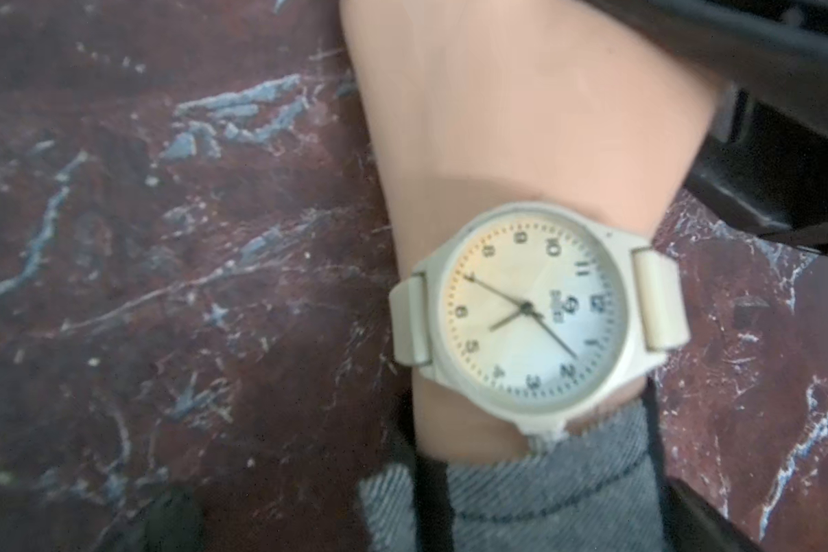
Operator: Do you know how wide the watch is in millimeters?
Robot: 40
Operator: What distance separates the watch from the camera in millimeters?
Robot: 78
